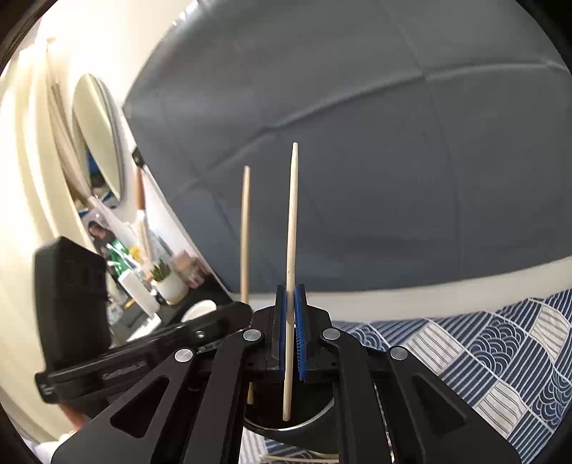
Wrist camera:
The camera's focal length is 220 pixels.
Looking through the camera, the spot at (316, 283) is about 42.2 cm away.
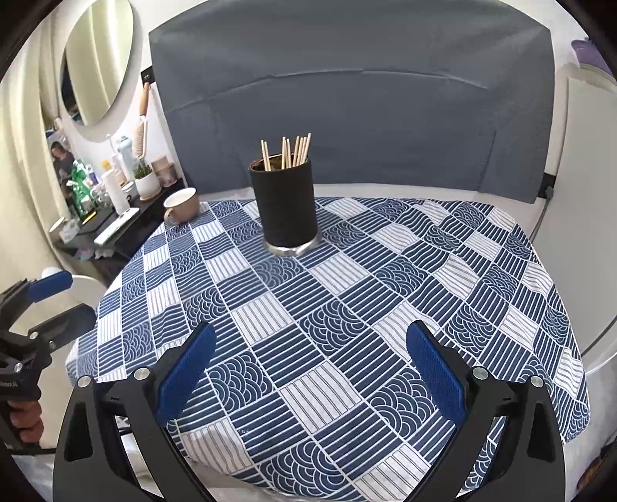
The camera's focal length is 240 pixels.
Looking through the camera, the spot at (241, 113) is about 52.9 cm away.
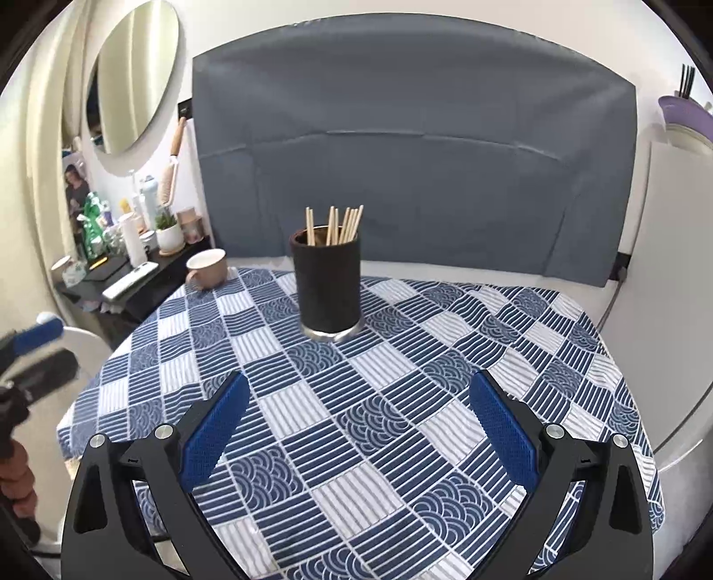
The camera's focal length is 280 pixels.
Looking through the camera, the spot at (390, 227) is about 61.9 cm away.
